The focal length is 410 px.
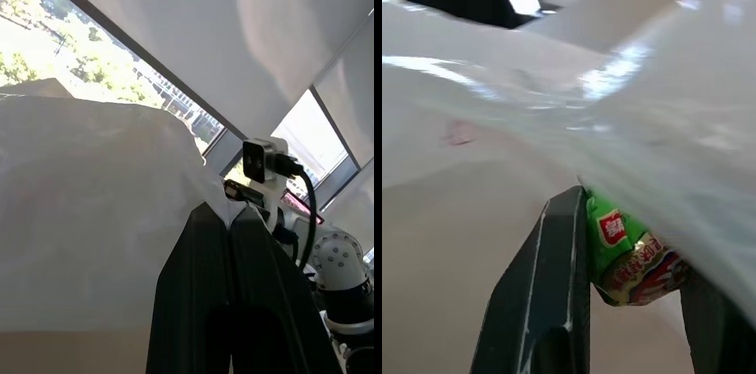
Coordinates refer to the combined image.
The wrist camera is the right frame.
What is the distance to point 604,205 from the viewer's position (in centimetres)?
7.3

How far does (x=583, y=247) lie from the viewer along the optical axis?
6.9cm

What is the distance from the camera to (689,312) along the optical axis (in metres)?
0.075

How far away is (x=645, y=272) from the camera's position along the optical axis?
0.071 meters

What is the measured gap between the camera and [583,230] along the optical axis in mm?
71

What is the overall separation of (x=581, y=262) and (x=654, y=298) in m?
0.020

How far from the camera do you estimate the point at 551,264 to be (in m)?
0.065

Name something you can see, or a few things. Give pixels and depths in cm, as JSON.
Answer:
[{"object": "small green packet", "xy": [624, 253], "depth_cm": 7.1}]

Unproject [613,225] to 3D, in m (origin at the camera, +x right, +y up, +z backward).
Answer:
(0.008, -0.007, -0.073)

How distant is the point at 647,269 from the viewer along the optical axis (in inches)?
2.79

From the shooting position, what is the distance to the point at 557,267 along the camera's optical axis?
0.065 metres

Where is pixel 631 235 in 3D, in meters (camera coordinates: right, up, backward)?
(0.011, -0.008, -0.072)
